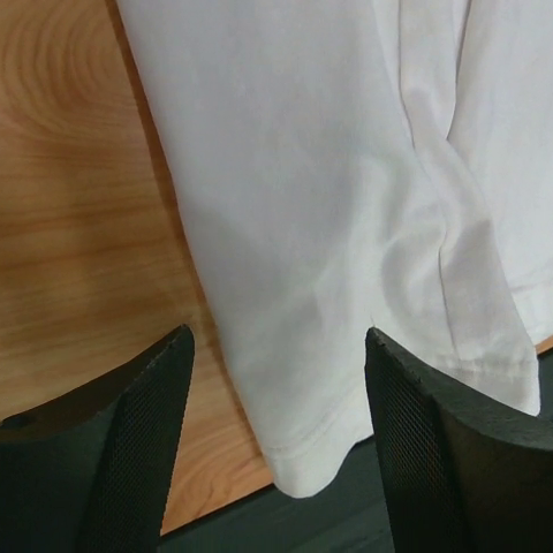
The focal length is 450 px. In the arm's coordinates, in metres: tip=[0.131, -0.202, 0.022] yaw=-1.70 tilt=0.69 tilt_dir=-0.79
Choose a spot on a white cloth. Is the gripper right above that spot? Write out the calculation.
White cloth: at (338, 219)
Going straight down, the gripper lands at: (269, 333)
Error right in the picture: about 0.025 m
Error up in the picture: about 0.038 m
Picture right, in the arm's axes = (cos(yaw), sin(yaw)) = (cos(-1.70), sin(-1.70)) = (-0.129, -0.992)
Picture up, in the arm's axes = (-sin(yaw), cos(yaw)) = (0.992, -0.129)
Move = error right * picture right + error up * picture up = 0.025 * (-0.129, -0.992) + 0.038 * (0.992, -0.129) = (0.034, -0.030) m
Target = tip + move = (0.131, -0.202) + (0.034, -0.030) = (0.165, -0.232) m
Distance to move = sqrt(0.034^2 + (-0.030)^2) = 0.045 m
Lined up (within 0.02 m)? 0.045 >= 0.02, so no
